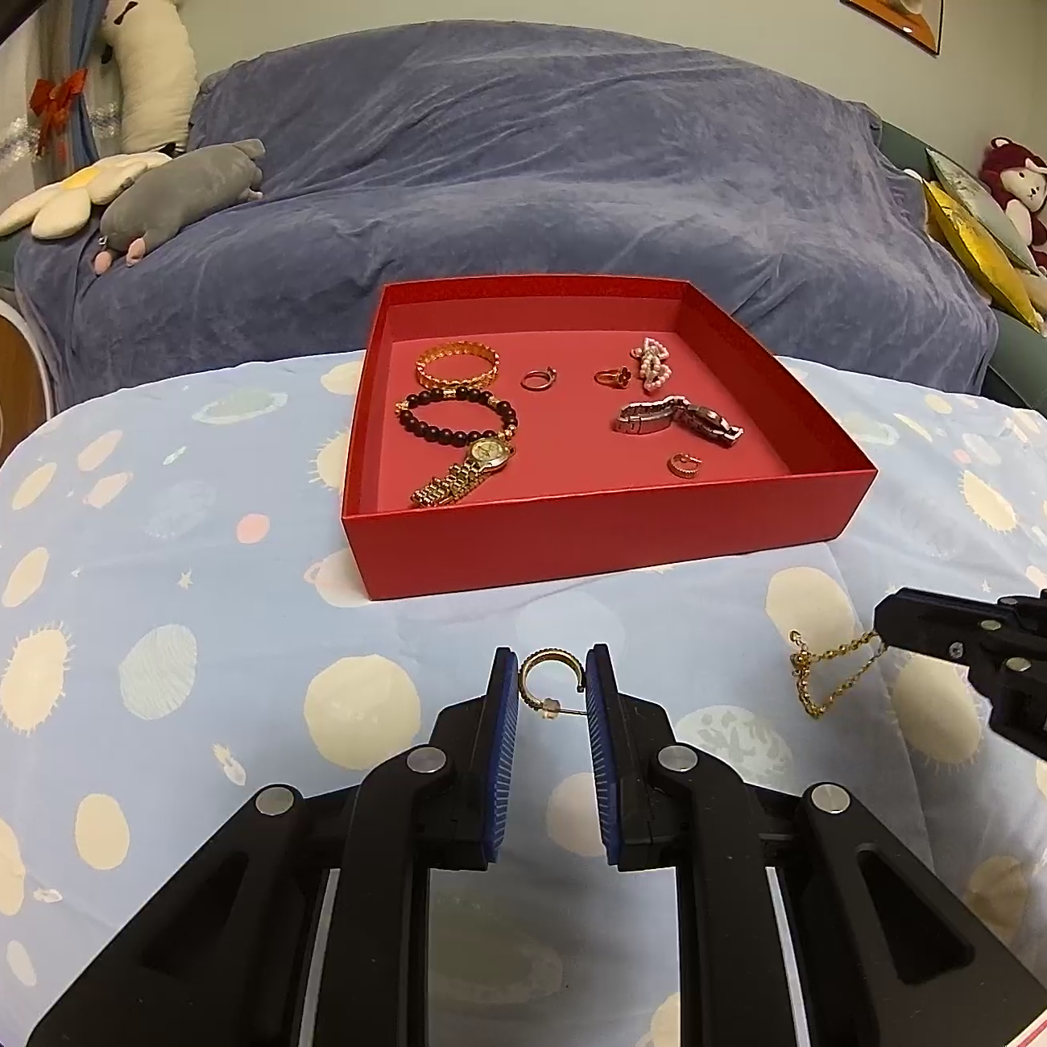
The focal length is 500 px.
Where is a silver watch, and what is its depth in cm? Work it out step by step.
Pixel: (670, 412)
Endpoints: (620, 410), (736, 426)
Size in pixels = sqrt((736 - 620)**2 + (426 - 410)**2) = 117 px
Physical size ~ 7.1 cm
Depth = focal length * physical size / size in pixels = 500 * 7.1 / 117 = 30.3 cm
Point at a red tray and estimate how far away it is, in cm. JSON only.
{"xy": [593, 535], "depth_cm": 19.7}
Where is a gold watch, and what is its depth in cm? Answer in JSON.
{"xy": [467, 472], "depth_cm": 24.6}
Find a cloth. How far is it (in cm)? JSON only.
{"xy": [149, 644], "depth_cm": 16.9}
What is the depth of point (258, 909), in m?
0.04
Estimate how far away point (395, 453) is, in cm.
26.1
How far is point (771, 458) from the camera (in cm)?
28.5
